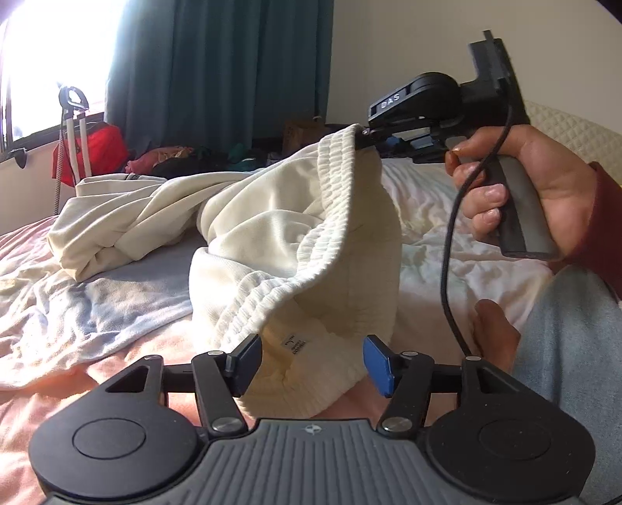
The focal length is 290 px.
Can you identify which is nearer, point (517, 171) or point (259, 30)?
point (517, 171)

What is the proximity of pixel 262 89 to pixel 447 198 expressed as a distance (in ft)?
5.035

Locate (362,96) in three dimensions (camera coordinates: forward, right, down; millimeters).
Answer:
(1739, 330, -1214)

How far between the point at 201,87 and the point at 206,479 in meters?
1.861

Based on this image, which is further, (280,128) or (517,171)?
(280,128)

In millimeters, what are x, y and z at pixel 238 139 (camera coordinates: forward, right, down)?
(1674, -485, -838)

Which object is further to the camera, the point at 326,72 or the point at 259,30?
the point at 326,72

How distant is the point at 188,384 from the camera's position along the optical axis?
3.41 inches

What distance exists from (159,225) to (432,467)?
395 millimetres

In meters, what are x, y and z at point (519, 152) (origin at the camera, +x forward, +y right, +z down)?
(0.151, 0.142, -0.082)

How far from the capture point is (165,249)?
36.7cm

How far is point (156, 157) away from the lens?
1.234m

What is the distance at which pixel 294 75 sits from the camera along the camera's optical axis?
1.710 m

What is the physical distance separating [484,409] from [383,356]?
0.049 metres

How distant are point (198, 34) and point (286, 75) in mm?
703

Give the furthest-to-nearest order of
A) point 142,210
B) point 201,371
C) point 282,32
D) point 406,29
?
point 282,32, point 406,29, point 142,210, point 201,371

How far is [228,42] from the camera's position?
1.312m

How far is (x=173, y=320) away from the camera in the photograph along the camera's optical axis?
247 mm

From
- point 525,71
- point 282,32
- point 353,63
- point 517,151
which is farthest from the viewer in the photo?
point 353,63

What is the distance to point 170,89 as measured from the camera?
1261mm

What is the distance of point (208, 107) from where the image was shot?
4.792ft

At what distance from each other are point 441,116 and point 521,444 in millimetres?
209

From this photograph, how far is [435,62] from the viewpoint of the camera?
1228 millimetres
